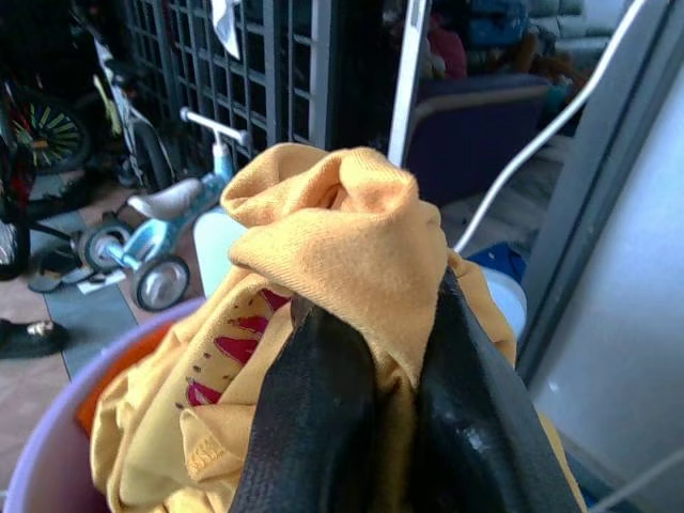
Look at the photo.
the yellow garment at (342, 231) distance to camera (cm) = 6.3
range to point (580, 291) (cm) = 80.1
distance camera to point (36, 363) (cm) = 111.2
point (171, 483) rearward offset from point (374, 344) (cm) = 8.4
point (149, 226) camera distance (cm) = 135.2
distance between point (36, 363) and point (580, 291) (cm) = 128.5
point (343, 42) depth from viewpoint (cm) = 109.6
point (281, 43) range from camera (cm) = 121.8
